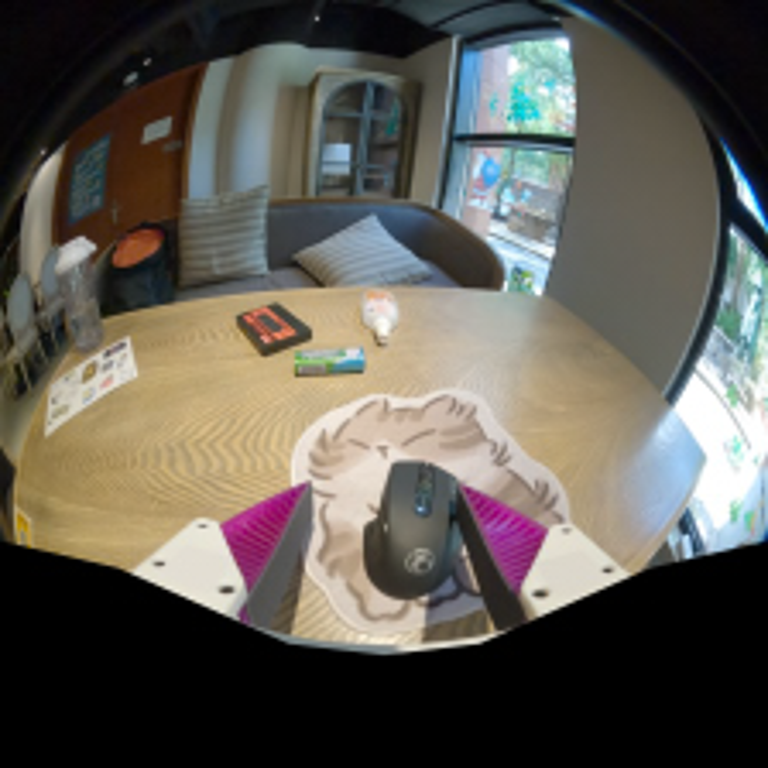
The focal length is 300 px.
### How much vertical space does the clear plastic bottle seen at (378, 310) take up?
2.5 cm

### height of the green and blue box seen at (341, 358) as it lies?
2.3 cm

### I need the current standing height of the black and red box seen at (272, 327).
1.8 cm

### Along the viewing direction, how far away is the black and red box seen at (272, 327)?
41.2 cm

